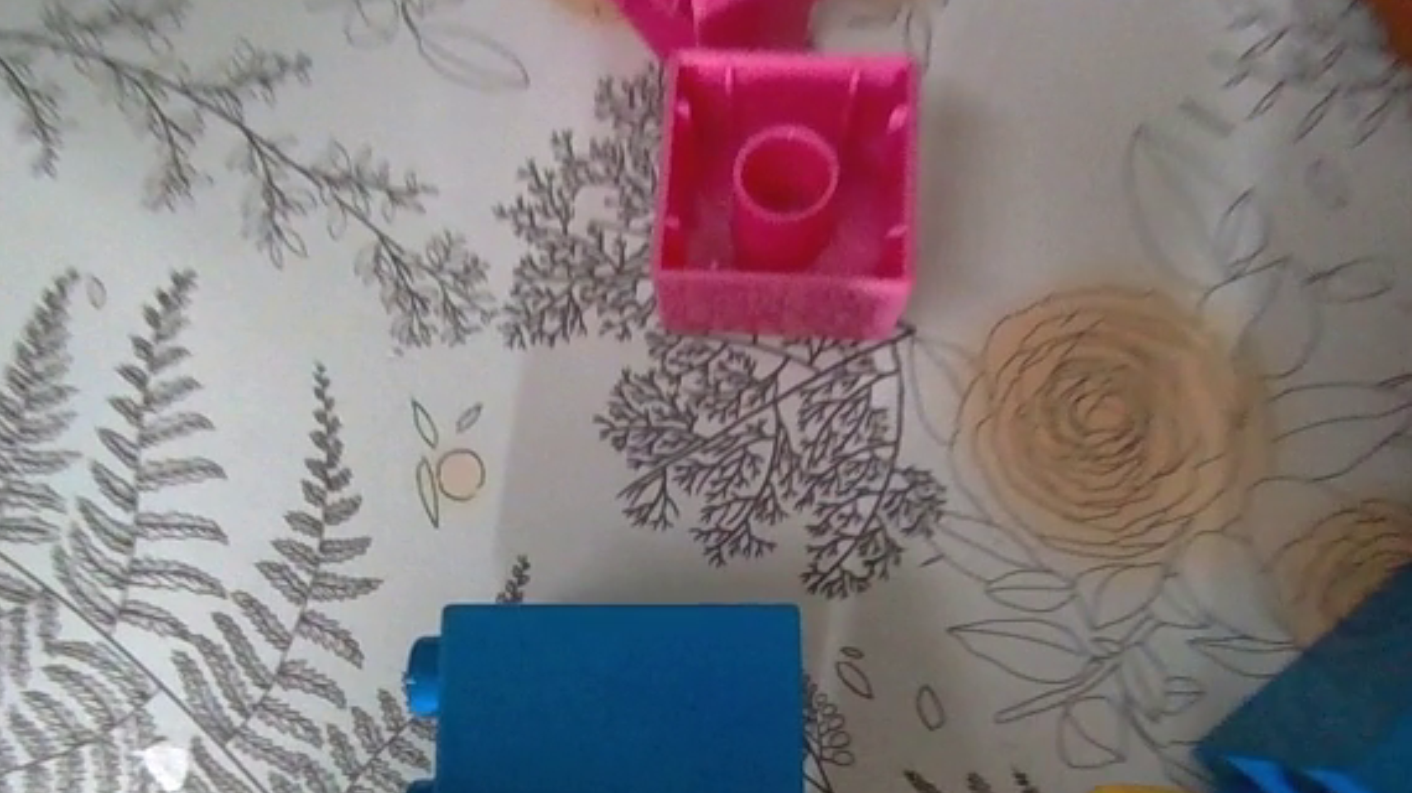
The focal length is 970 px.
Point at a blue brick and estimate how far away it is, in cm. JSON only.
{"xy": [615, 781], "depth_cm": 9.8}
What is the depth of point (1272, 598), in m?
0.125
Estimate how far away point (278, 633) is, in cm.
13.8
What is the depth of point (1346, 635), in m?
0.118
